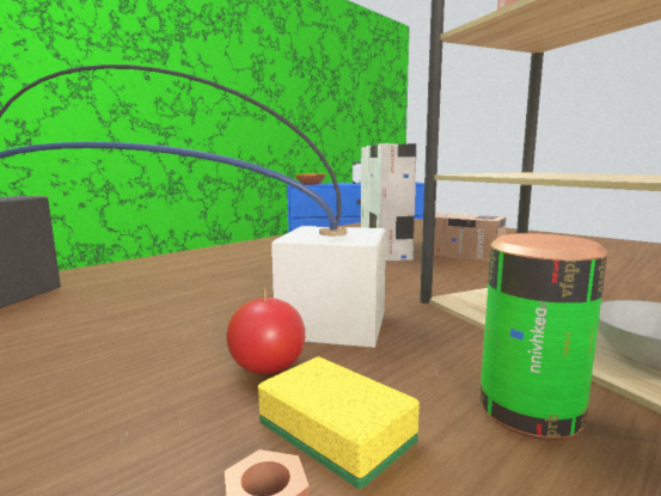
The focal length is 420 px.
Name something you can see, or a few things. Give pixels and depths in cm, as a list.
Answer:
- box (390, 195): 73.3 cm
- sponge (340, 418): 24.2 cm
- bowl (659, 326): 39.6 cm

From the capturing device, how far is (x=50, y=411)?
0.983ft

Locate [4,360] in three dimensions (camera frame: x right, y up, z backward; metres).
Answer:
(-0.297, -0.102, -0.379)

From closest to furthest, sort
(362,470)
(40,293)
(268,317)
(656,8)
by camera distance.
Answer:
(362,470) < (268,317) < (656,8) < (40,293)

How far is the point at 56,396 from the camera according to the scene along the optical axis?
32.0 cm

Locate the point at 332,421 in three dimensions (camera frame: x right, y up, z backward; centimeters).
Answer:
(0.1, -9.8, -23.9)

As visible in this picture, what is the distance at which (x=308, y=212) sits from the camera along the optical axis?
2028 mm

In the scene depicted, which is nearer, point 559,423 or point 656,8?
point 559,423

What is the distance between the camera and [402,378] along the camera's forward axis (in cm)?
34.6

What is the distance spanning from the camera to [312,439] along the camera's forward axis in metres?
0.248

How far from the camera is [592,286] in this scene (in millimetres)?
248

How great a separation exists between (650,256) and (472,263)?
338 millimetres

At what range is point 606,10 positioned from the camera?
0.384 metres

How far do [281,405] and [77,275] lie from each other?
557mm

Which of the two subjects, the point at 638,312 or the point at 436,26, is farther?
the point at 436,26

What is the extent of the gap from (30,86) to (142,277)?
0.293 m

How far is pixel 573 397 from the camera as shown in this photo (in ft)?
0.854

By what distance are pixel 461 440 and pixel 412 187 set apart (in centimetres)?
52.2
